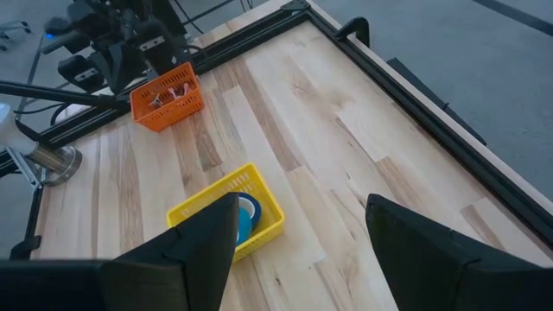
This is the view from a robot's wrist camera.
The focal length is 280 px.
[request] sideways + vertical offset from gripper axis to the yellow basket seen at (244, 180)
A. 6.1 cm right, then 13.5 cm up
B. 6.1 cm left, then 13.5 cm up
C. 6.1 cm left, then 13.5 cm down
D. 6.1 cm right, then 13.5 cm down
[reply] C. 6.1 cm left, then 13.5 cm down
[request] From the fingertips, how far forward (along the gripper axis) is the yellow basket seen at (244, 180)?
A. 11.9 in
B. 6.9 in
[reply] A. 11.9 in
